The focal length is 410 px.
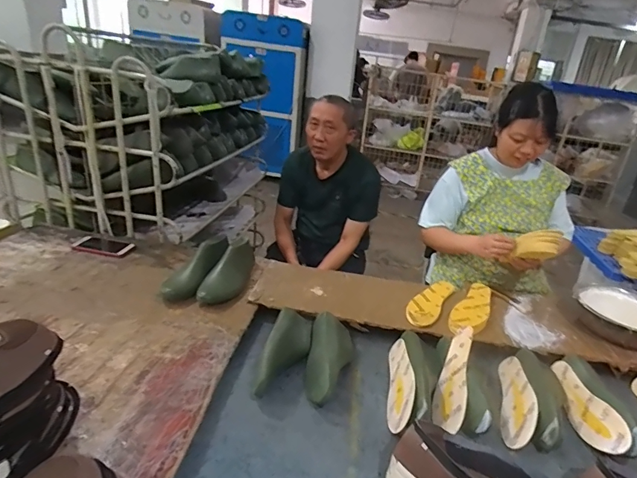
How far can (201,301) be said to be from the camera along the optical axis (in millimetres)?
1077

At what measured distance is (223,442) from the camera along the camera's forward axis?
0.764 metres

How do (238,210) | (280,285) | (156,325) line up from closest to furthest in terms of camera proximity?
(156,325) < (280,285) < (238,210)

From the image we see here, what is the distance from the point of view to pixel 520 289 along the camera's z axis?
4.135 feet

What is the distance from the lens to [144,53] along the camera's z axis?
5.429 ft

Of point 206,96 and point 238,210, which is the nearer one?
point 206,96

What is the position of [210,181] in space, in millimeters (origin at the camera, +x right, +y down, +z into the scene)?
(-509, -274, 2024)

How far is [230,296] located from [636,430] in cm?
94.9

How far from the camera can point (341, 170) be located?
1576mm

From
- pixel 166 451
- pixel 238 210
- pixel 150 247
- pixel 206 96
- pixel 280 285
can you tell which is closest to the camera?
pixel 166 451

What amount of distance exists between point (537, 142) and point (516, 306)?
1.623 feet

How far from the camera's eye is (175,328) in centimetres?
99.8

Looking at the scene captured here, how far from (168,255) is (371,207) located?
29.82 inches

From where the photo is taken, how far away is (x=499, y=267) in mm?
1261

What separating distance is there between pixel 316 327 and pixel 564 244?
2.856 ft

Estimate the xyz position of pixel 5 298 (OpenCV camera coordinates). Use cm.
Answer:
(-74.1, 14.3, 105.1)

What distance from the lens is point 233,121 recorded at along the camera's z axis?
1.856m

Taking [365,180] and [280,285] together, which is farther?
[365,180]

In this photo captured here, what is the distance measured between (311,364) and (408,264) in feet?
6.805

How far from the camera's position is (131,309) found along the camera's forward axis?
105.0cm

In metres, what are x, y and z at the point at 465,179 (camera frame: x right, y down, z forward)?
(0.486, -0.194, 1.300)

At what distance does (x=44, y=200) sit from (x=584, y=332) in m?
1.744

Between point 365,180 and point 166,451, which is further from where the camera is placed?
point 365,180
